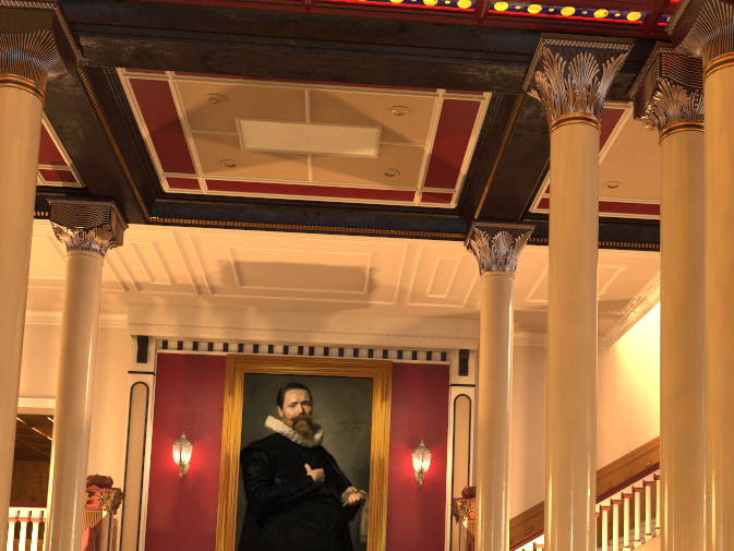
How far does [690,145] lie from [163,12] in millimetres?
3919

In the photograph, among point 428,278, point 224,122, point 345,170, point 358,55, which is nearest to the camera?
point 358,55

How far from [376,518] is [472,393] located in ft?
8.01

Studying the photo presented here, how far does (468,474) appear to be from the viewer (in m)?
14.2

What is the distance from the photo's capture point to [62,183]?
10495mm

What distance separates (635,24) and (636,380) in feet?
28.6

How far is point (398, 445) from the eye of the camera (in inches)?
567

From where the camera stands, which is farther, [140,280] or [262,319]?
[262,319]

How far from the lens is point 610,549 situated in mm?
13281

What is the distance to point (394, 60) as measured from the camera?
24.8 ft

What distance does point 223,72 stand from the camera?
25.7 feet

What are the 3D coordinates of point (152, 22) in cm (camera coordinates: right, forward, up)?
(-156, 749, 175)

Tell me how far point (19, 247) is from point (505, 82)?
377 cm

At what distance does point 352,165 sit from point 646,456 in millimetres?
7739

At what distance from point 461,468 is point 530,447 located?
126 cm

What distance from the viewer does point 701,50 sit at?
662cm

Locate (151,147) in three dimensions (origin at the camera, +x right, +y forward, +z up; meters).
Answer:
(-2.07, 9.64, 1.16)

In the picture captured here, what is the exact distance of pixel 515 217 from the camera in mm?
10098

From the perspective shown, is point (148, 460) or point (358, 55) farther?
point (148, 460)

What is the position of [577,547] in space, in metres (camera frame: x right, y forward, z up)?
(1.43, 6.08, -1.78)

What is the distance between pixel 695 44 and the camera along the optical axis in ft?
21.8

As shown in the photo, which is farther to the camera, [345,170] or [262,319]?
[262,319]

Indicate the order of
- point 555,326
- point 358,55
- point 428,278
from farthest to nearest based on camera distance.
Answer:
point 428,278 → point 358,55 → point 555,326
